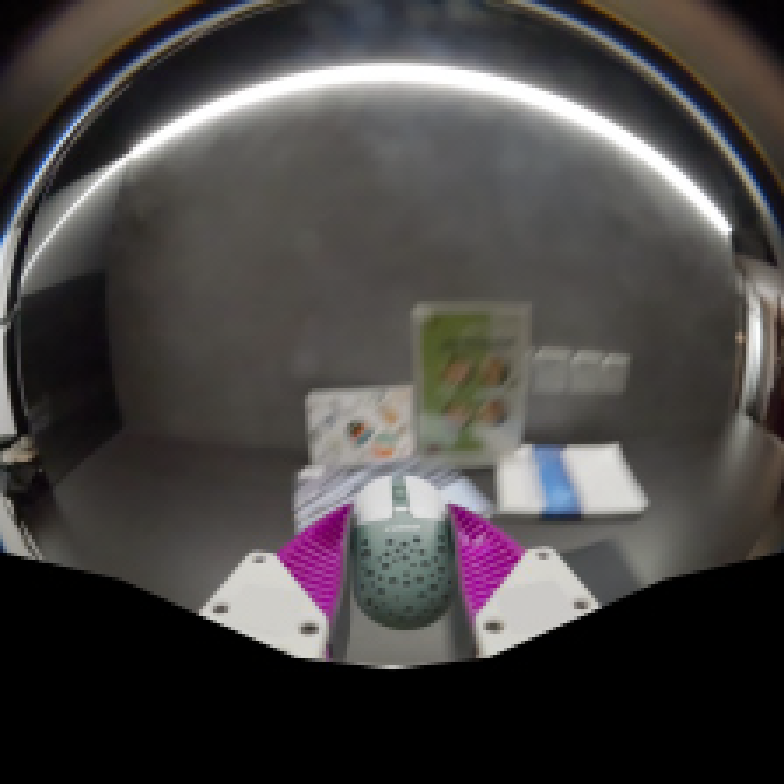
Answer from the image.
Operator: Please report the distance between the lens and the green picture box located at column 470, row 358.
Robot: 0.54m or so.
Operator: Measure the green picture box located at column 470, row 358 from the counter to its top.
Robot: It's 0.32m tall.
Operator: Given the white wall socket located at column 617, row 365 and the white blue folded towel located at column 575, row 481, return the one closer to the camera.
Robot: The white blue folded towel is closest.
